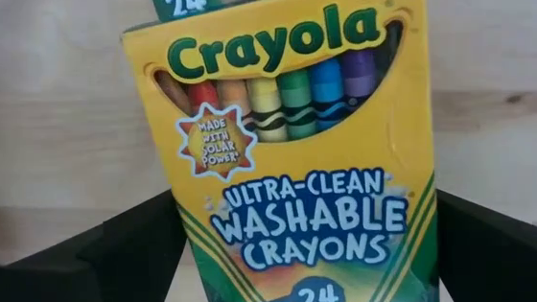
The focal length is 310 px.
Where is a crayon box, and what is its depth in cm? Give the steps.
Location: (291, 151)
Opposite edges: (156, 145), (431, 138)
Size in pixels = sqrt((431 - 156)**2 + (145 - 138)**2) = 275 px
Real size ~ 7.1 cm
Depth = focal length * real size / size in pixels = 310 * 7.1 / 275 = 8.0 cm
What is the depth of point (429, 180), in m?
0.079
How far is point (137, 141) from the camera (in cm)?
11.7
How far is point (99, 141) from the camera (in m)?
0.119
